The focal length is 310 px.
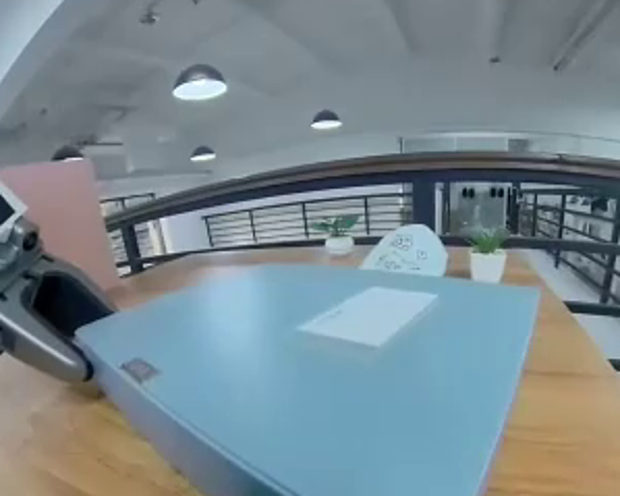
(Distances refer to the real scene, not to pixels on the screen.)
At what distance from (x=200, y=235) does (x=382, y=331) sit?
29.310ft

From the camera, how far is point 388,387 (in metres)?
0.108

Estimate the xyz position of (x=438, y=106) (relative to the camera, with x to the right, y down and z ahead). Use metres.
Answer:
(2.337, -2.827, 5.852)

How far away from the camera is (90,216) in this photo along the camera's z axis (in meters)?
0.717

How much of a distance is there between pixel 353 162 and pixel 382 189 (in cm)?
646.9

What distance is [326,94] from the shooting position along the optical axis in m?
6.424

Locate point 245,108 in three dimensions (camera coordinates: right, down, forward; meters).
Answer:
(-1.400, -3.022, 7.003)

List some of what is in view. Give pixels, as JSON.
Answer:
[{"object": "black railing", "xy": [589, 218]}]

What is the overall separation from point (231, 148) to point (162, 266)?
720.9 cm

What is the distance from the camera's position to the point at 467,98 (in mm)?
5560

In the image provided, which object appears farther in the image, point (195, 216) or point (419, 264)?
point (195, 216)

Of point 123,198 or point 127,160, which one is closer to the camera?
point 127,160

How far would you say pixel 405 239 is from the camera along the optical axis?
1.638ft

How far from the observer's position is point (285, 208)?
7566 millimetres

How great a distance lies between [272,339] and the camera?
152mm

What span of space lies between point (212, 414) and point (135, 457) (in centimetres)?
10.5

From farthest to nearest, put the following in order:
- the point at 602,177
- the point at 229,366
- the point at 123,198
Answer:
the point at 123,198 > the point at 602,177 > the point at 229,366

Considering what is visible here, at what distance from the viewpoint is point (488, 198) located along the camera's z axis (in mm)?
6949
